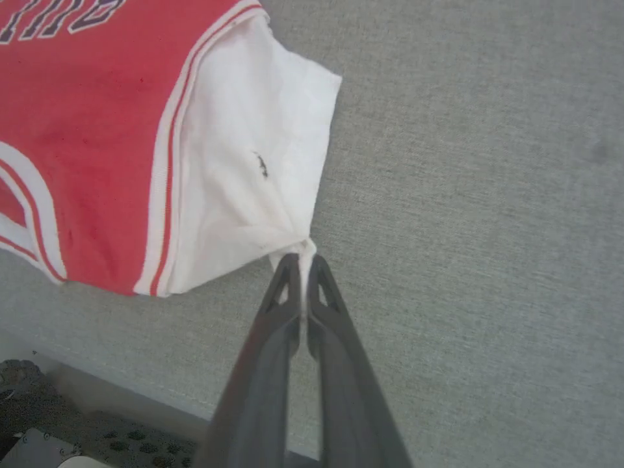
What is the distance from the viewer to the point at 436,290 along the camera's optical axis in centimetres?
14.1

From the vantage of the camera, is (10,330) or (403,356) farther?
(10,330)

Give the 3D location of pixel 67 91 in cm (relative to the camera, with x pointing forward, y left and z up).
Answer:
(16.5, 13.5, 7.9)

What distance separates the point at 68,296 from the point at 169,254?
6.5 cm

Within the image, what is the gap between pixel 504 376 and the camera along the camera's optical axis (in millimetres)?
137

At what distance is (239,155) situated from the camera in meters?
0.134

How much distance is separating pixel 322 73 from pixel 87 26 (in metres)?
0.140

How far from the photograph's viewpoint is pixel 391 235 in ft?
0.471

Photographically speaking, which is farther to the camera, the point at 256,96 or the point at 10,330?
the point at 10,330

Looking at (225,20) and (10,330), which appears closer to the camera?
(225,20)

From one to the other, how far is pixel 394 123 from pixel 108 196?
146mm

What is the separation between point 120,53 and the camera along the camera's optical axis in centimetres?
15.9

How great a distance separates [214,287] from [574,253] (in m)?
0.158

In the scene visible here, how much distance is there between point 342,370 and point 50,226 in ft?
0.572

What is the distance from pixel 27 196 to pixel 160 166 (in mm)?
82

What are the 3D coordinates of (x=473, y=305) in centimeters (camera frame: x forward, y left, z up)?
(14.0, -6.9, -3.0)

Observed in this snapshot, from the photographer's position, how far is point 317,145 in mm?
145

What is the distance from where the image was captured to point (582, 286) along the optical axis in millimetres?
137

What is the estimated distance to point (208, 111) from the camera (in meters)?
0.143

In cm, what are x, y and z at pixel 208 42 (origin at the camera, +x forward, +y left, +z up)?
(14.2, 4.7, 8.8)

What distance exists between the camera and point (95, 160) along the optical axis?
0.162 meters
